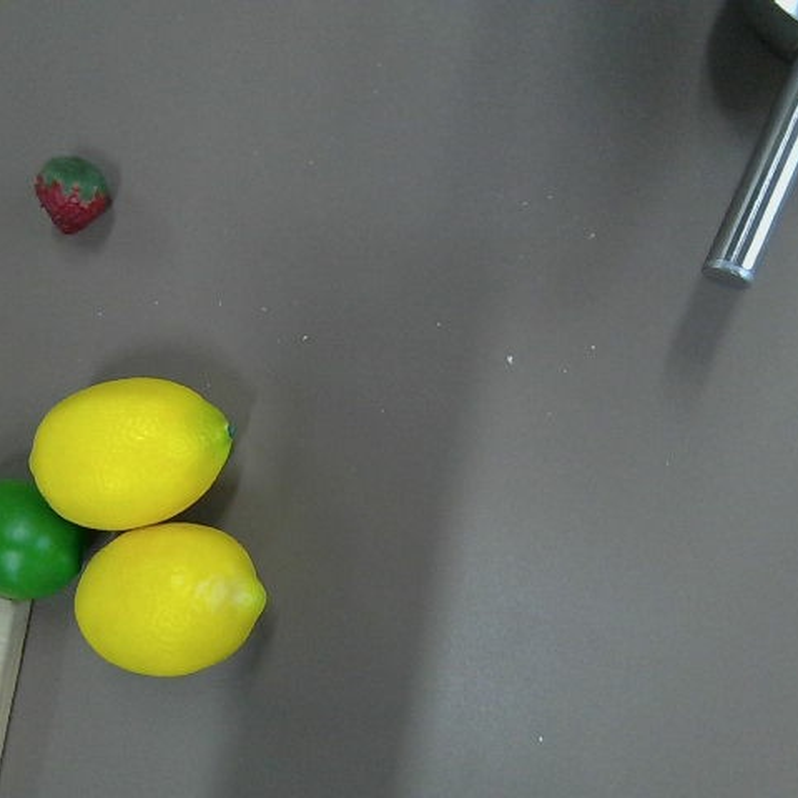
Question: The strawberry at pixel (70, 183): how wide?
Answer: 3.0 cm

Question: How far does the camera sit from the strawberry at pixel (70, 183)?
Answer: 35.5 cm

